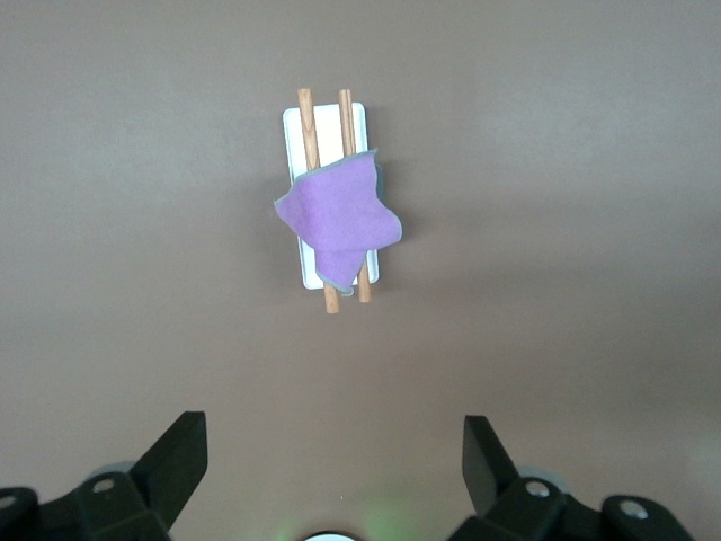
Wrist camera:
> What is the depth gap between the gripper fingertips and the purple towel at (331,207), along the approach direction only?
31.3 cm more.
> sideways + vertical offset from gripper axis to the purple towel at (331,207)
Go 2.5 cm left and 10.7 cm up.
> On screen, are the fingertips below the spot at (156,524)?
No.
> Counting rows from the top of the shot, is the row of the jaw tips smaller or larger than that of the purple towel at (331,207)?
The row number is larger for the jaw tips.
